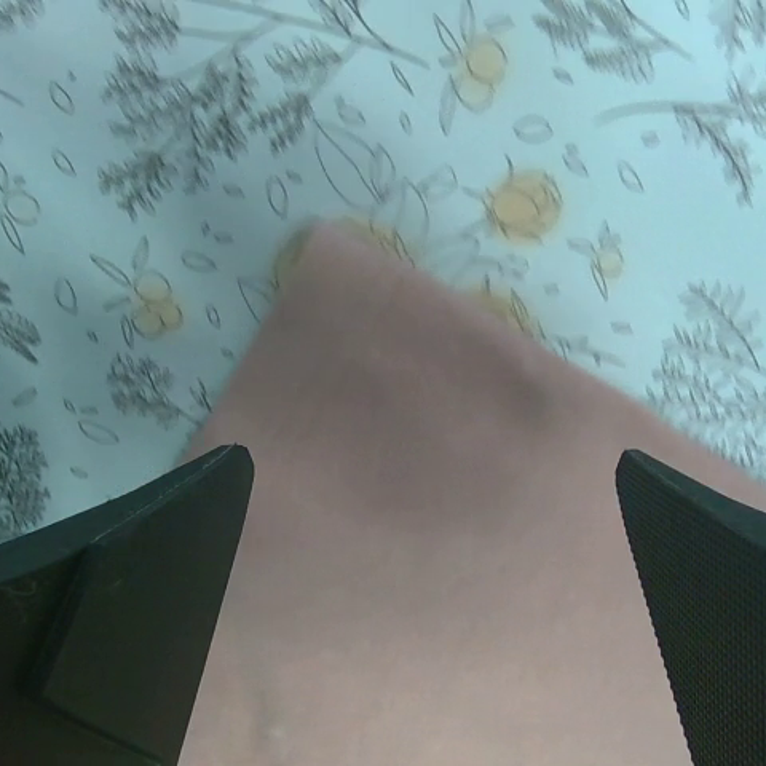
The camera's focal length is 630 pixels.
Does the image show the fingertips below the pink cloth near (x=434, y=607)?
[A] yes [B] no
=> [B]
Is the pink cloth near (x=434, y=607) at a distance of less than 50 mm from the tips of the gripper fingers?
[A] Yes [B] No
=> [B]
